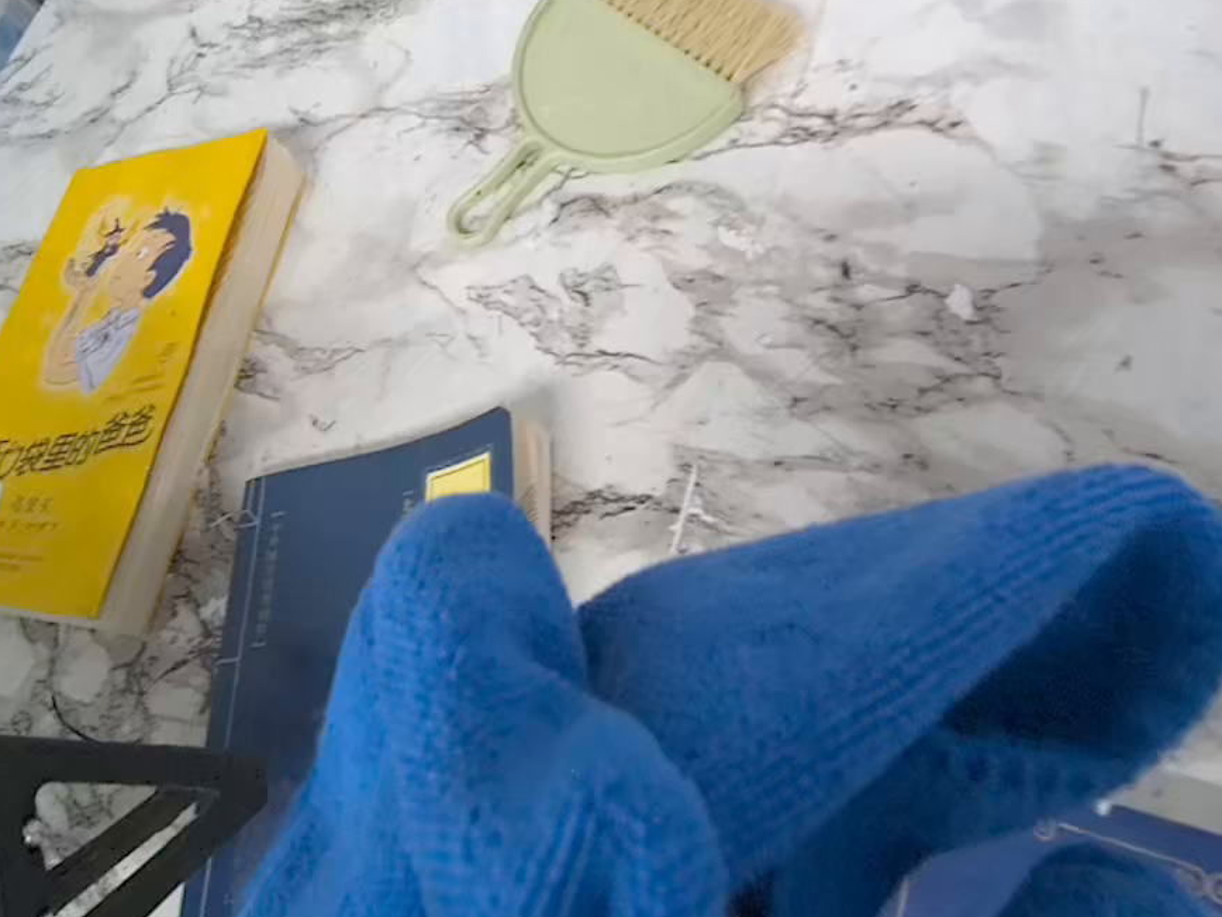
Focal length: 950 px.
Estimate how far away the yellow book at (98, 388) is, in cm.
40.8
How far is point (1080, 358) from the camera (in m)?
0.303
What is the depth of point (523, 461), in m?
0.343
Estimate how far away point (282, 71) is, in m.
0.508
